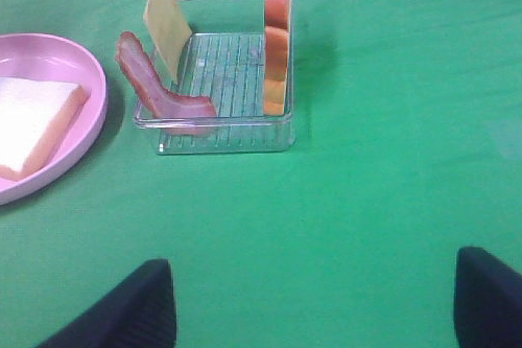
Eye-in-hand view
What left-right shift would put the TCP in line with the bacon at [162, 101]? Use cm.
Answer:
left 12.4
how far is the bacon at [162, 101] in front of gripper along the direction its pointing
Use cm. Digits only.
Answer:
36.4
